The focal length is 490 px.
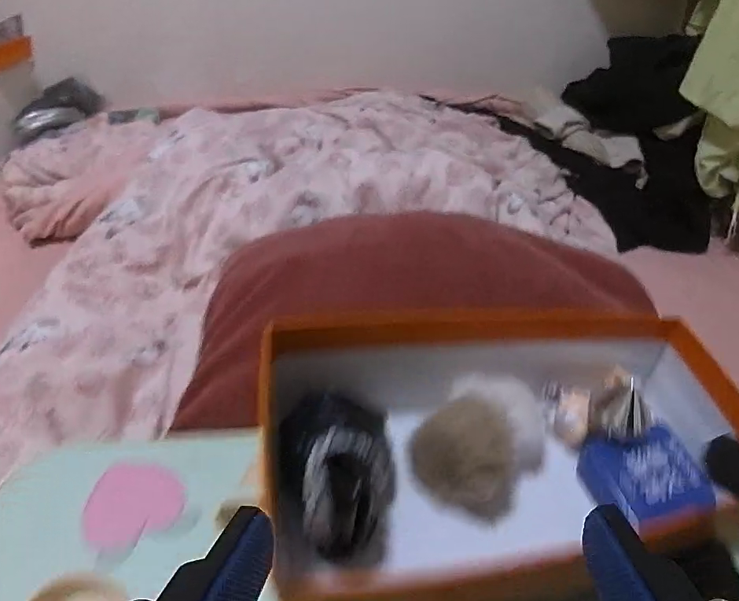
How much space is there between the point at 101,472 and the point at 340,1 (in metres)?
1.182

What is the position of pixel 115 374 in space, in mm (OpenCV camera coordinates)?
(-236, 58, 403)

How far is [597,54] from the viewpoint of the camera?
3.693 ft

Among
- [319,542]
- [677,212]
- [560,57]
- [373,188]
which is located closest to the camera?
[319,542]

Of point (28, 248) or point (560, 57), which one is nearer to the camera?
point (28, 248)

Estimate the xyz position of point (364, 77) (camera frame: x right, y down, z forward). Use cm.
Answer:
(-2.7, -58.8, 118.6)

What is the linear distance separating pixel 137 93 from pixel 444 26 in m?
0.811

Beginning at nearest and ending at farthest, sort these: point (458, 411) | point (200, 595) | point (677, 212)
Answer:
point (200, 595), point (458, 411), point (677, 212)

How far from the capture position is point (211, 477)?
0.726 feet

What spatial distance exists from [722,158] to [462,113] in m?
0.603

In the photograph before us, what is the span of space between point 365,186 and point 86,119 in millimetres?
962

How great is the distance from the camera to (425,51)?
3.771 feet

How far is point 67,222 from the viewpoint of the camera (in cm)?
69.7

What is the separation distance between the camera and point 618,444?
219 millimetres

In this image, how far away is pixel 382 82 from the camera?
1.197 meters

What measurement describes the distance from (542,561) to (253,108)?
1203 millimetres

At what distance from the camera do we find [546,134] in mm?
1102

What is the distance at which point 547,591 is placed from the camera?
0.499 feet

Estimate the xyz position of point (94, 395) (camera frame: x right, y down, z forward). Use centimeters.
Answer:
(-24.4, 7.2, 37.4)

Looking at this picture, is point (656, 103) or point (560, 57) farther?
point (560, 57)

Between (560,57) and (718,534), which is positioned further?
(560,57)

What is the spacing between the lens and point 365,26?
1.099 metres

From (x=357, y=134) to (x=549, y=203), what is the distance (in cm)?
36.8
